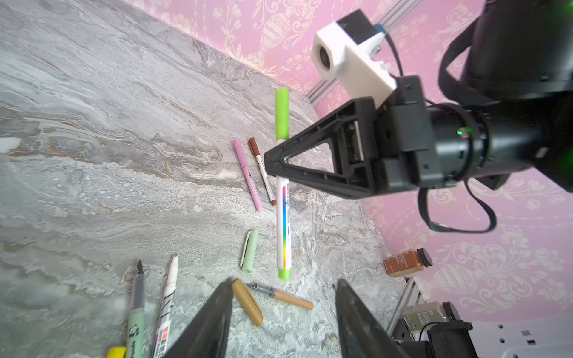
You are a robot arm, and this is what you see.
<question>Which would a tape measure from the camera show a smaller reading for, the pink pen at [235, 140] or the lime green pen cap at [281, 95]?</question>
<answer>the lime green pen cap</answer>
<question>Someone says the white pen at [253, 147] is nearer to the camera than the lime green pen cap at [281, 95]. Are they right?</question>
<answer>no</answer>
